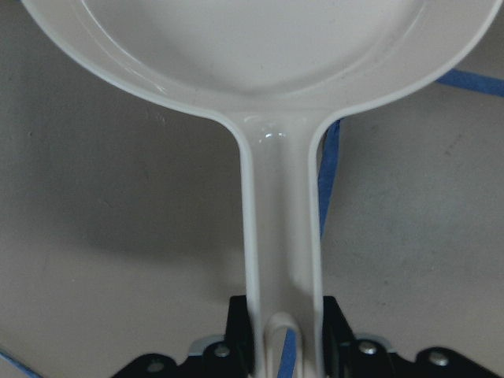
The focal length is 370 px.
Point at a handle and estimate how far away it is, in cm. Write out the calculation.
Pixel: (277, 143)
Edges: (275, 115), (279, 329)
Apparent size = √((279 − 275)² + (329 − 115)²) = 214 px
True size ≈ 8.6 cm
Depth = focal length × true size / apparent size = 370 × 8.6 / 214 = 14.9 cm
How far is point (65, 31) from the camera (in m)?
0.15
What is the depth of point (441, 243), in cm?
23.5
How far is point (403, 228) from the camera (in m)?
0.23
